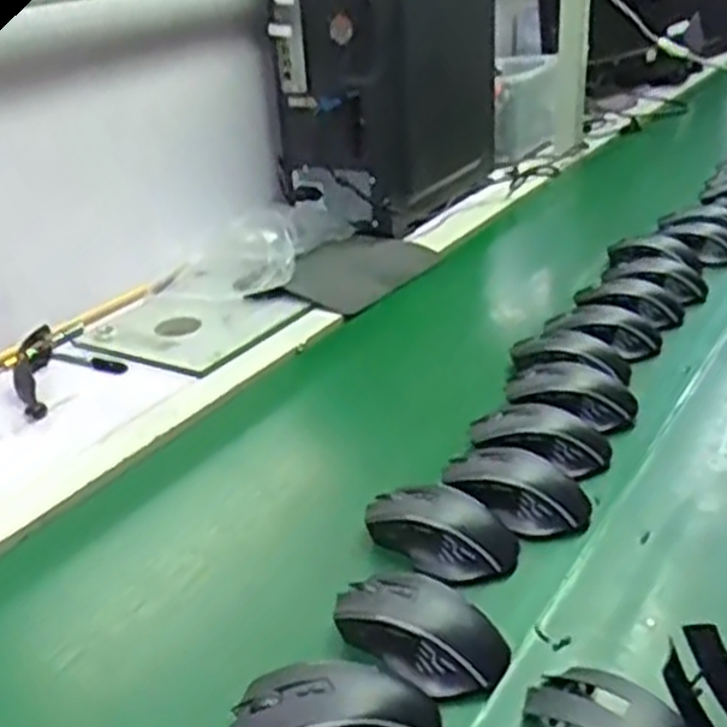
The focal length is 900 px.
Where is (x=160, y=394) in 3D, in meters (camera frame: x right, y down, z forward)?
(-0.209, 0.032, 0.913)

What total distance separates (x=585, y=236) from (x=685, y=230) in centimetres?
61.3

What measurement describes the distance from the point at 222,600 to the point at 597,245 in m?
1.324

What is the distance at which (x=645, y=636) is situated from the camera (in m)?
0.573

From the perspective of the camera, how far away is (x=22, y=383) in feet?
2.979

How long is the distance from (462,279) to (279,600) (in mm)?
596

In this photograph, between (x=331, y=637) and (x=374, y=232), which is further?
(x=374, y=232)

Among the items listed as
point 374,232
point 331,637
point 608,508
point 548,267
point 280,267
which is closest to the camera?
point 331,637

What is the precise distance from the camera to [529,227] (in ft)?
4.684

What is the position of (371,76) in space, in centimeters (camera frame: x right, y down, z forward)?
(1.0, -36.5, 115.1)

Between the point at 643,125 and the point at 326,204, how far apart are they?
75.6 cm

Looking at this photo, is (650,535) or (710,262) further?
(710,262)

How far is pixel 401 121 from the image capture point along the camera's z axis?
120.1cm

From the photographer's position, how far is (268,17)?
47.69 inches

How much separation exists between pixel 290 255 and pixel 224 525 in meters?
0.506

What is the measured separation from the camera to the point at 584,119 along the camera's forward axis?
63.96 inches

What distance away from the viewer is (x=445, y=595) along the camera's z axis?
57.1cm

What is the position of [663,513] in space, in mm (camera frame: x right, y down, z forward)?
(222, 111, 673)

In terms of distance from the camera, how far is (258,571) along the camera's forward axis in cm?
66.6

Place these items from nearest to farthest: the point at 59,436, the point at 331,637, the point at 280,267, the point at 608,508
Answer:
1. the point at 331,637
2. the point at 608,508
3. the point at 59,436
4. the point at 280,267

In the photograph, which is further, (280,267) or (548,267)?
(548,267)

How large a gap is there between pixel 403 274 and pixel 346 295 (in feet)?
0.299

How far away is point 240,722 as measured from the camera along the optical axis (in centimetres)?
50.7
